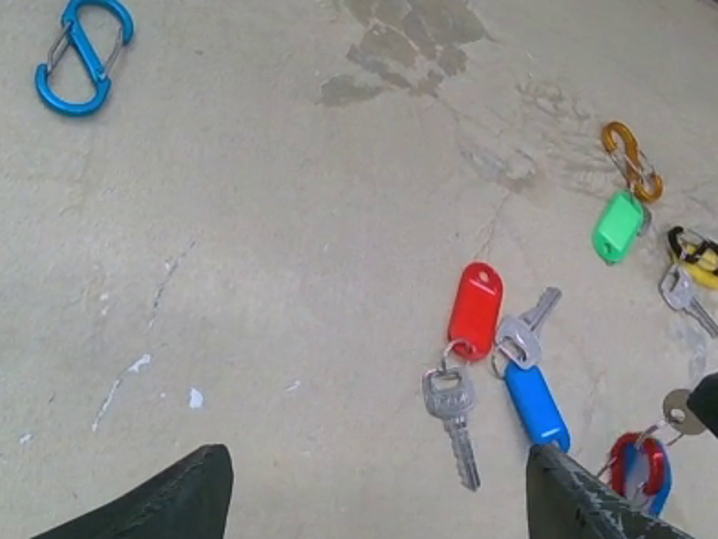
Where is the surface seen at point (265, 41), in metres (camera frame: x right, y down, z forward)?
(-0.038, -0.094, 0.311)

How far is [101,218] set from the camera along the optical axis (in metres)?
0.254

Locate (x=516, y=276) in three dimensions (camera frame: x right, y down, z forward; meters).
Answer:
(0.076, 0.004, 0.338)

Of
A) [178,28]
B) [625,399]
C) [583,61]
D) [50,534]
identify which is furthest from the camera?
[583,61]

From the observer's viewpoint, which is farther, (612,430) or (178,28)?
(612,430)

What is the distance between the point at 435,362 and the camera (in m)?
0.300

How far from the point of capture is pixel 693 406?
19.3 cm

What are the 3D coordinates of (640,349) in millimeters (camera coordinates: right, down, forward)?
(149, 42, 364)

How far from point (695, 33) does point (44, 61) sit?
417 millimetres

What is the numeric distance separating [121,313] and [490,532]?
17.0 centimetres

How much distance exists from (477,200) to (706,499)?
0.201m

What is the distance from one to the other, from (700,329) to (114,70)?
1.073 feet

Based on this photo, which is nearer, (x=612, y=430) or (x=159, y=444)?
(x=159, y=444)

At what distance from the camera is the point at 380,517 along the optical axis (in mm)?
265

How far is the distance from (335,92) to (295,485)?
168 millimetres

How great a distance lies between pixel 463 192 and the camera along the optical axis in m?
0.338

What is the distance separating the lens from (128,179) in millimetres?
263

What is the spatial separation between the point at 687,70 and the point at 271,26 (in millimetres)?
299

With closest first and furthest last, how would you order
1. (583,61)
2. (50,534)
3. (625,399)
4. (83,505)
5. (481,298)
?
(50,534)
(83,505)
(481,298)
(625,399)
(583,61)

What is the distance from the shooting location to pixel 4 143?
247 millimetres

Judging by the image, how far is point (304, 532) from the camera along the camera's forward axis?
0.819ft

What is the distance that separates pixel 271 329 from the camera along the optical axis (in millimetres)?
270

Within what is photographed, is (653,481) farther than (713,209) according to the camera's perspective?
No
